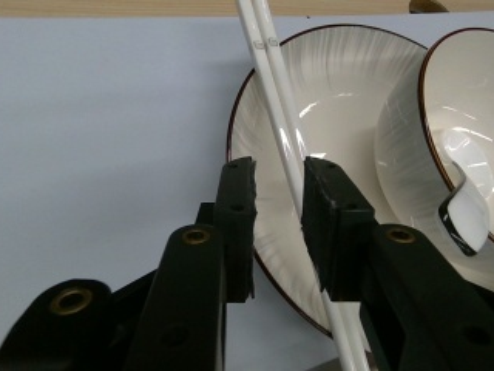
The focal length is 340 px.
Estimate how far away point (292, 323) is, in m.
0.163
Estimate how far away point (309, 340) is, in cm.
16.3
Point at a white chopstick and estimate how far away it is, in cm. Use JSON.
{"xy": [284, 122], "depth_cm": 15.1}
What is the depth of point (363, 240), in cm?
7.4
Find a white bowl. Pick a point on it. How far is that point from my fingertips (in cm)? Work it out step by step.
Where the fingertips would meet: at (284, 207), depth ~ 11.4 cm
White bowl: at (487, 95), depth ~ 17.6 cm
Forward = object depth - fingertip depth = 17.6 - 11.4 = 6.2 cm
Right of the fingertips ~ 11.3 cm
Down from the fingertips ~ -5.5 cm
Straight-line distance = sqrt(forward**2 + right**2 + down**2) = sqrt(6.2**2 + 11.3**2 + (-5.5)**2) = 14.0 cm
